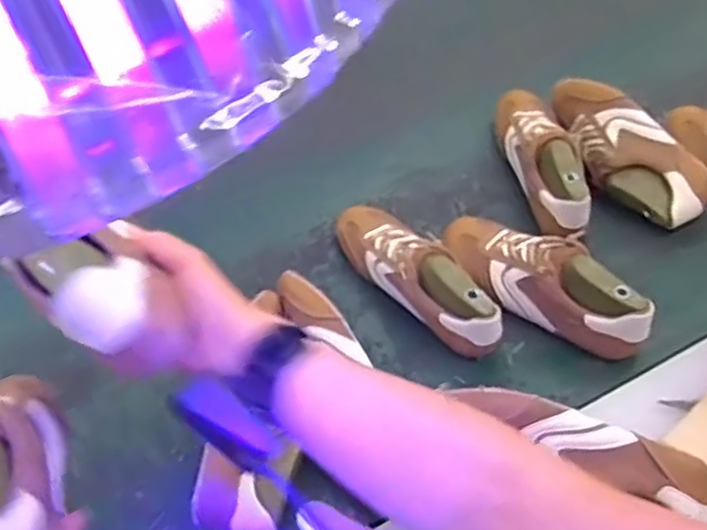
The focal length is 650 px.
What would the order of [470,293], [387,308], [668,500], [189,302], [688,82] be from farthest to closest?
1. [688,82]
2. [387,308]
3. [470,293]
4. [668,500]
5. [189,302]

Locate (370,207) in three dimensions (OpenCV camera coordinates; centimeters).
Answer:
(2.3, -7.7, 86.6)

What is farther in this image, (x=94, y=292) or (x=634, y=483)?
(x=634, y=483)

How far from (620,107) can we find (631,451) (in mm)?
517

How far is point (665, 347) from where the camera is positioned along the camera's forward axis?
2.632ft

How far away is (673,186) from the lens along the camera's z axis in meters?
0.85

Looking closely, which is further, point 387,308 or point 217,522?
point 387,308

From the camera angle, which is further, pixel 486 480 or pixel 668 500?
pixel 668 500

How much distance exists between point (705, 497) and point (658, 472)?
4.6cm

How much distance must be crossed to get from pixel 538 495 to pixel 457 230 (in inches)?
21.36

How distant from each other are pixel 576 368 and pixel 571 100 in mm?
411

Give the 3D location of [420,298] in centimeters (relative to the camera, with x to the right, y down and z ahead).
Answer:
(7.8, 3.9, 75.5)

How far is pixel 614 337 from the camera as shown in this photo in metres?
0.73

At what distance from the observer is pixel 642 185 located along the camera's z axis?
86.9 centimetres

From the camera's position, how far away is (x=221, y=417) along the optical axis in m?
0.40

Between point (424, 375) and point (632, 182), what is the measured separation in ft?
1.29

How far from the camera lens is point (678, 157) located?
2.820 ft

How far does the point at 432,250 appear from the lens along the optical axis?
785mm

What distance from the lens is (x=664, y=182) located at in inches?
33.69

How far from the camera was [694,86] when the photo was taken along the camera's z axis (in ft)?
4.70

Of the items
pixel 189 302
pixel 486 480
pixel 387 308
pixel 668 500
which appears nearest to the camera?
pixel 486 480

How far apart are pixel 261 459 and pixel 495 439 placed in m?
0.14

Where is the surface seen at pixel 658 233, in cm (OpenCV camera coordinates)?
(40.1, -4.2, 87.3)
